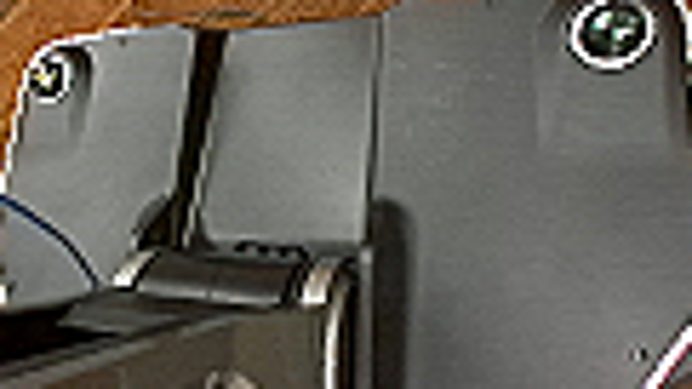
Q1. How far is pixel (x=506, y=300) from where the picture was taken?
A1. ~397 mm.

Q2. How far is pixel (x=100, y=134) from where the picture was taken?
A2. ~512 mm.

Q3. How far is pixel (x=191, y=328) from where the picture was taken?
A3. ~223 mm.

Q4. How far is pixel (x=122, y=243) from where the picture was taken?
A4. ~477 mm.

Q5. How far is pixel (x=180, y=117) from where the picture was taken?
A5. ~490 mm.

